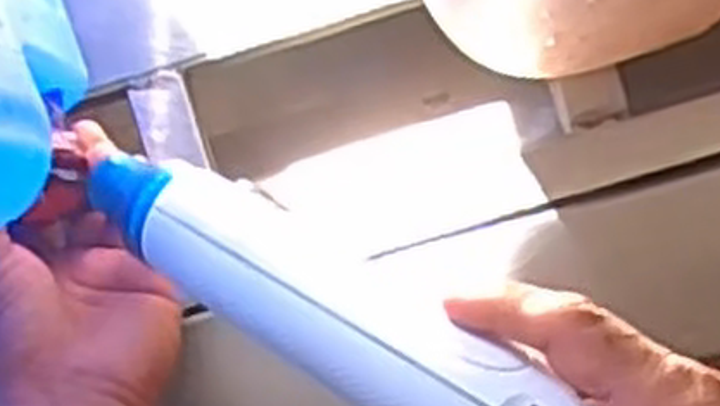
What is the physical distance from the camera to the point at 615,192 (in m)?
0.544

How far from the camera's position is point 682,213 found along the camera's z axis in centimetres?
54.5

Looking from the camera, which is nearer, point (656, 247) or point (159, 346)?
point (159, 346)

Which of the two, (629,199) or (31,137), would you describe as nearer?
(31,137)

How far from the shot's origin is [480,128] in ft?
1.909

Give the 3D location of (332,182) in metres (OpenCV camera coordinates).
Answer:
(-0.013, -0.009, 0.576)

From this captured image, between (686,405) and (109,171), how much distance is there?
0.228m

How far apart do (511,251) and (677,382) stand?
0.634 feet

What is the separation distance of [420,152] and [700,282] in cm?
13.1

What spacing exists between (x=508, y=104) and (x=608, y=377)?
0.237m

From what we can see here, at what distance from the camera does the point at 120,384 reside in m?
0.462

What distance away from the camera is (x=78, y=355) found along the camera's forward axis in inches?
18.24

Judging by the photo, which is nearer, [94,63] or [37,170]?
[37,170]

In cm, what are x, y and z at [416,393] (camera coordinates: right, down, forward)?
(1.7, 5.8, 39.2)

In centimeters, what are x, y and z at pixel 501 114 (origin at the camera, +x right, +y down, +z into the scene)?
(6.3, -3.9, 58.4)

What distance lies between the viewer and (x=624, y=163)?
0.541 metres

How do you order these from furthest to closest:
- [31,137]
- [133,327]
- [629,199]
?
[629,199], [133,327], [31,137]

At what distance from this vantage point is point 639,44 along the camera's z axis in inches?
19.68

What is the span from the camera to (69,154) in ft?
1.636

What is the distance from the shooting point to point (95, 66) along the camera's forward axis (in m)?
0.562

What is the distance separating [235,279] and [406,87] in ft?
0.792

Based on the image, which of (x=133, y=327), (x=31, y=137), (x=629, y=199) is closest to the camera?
(x=31, y=137)
